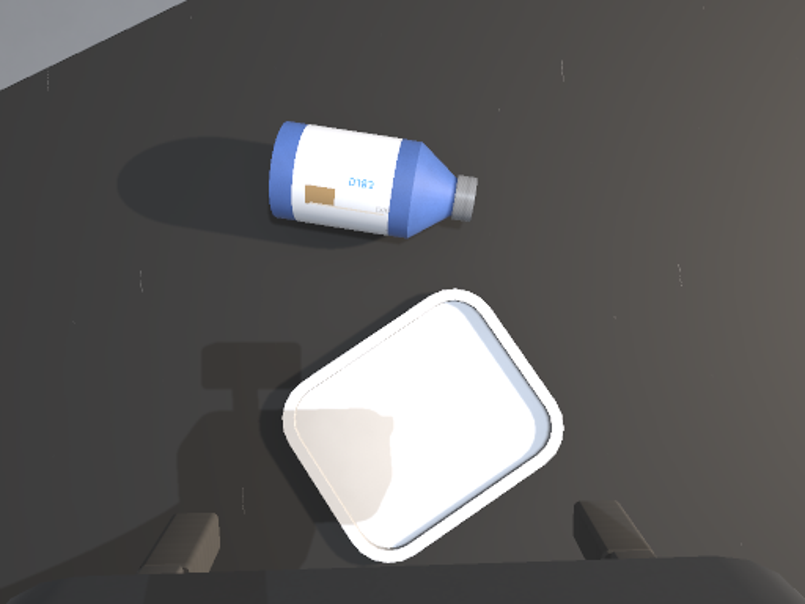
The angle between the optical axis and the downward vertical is 7 degrees.
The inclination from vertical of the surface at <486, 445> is 90 degrees.
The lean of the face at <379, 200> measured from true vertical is 56 degrees.
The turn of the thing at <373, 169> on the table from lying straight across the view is 10 degrees.
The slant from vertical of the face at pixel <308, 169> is 79 degrees.
